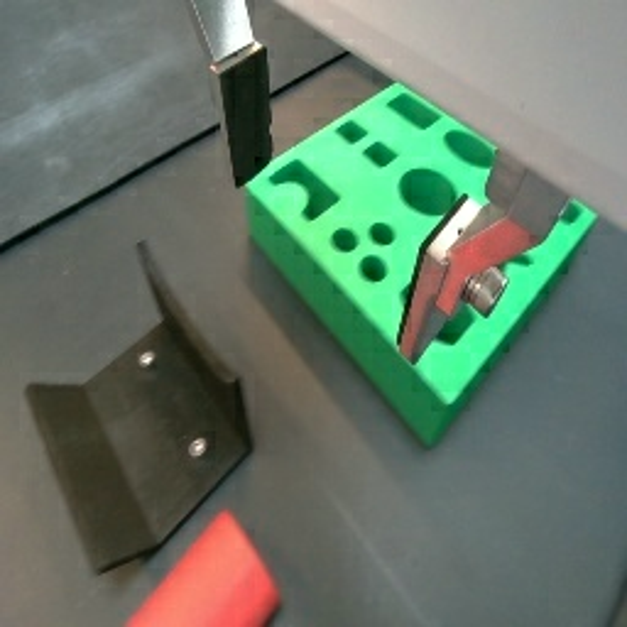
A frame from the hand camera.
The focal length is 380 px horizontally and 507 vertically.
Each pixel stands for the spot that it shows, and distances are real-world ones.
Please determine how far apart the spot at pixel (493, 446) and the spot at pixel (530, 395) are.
2.0 inches
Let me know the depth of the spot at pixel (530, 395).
11.7 inches
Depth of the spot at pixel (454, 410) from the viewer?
10.5 inches
